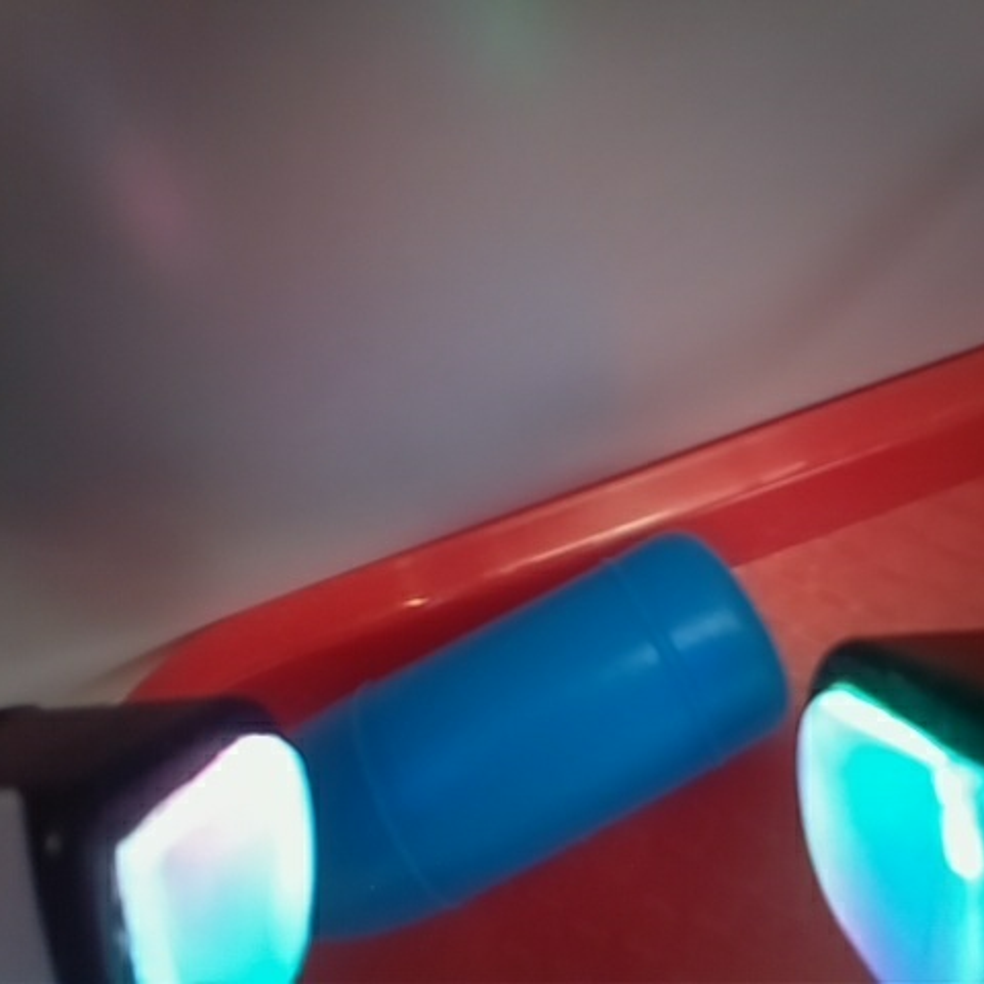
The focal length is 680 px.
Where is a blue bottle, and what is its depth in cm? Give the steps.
Position in the image: (472, 763)
Edges: (318, 843), (757, 616)
Apparent span = √((757 - 318)² + (843 - 616)²) = 494 px
Actual span ≈ 6.5 cm
Distance from the camera = focal length × actual span / apparent span = 680 × 6.5 / 494 = 8.9 cm
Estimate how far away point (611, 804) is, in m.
0.091
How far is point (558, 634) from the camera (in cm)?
9.2
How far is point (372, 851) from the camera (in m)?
0.086
